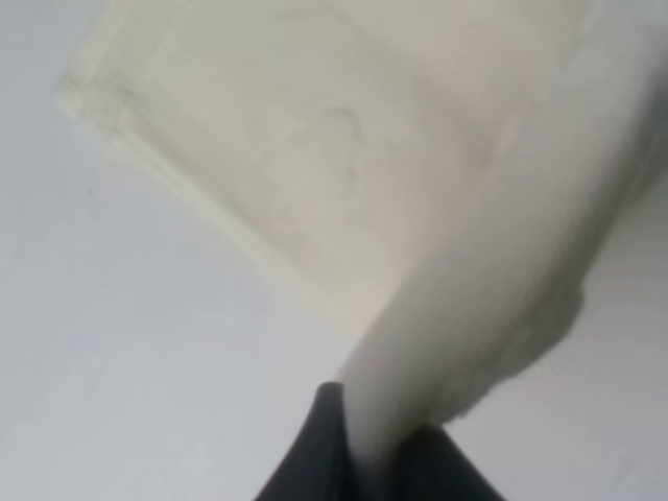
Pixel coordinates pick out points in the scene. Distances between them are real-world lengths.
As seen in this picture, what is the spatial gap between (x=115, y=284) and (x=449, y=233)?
0.360 ft

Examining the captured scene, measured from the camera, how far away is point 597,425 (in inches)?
7.17

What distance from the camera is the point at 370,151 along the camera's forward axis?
0.606 feet

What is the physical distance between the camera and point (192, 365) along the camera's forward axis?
20.7cm

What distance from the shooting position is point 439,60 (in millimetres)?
177

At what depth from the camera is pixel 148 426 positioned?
0.212m

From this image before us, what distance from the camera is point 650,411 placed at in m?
0.177

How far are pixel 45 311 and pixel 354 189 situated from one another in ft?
0.376

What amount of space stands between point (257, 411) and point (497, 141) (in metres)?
0.111

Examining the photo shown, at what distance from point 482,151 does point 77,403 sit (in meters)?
0.156

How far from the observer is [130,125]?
201mm

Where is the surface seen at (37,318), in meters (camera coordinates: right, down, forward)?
(-0.100, 0.024, 0.218)

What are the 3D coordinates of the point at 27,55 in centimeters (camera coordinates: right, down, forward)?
(-9.8, -6.2, 20.7)

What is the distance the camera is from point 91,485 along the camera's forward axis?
0.722 ft

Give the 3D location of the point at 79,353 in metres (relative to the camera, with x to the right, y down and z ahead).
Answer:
(-0.085, 0.036, 0.216)

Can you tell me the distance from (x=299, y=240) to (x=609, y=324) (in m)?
0.092

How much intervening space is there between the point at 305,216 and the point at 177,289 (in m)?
0.049

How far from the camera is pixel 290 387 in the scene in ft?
0.654
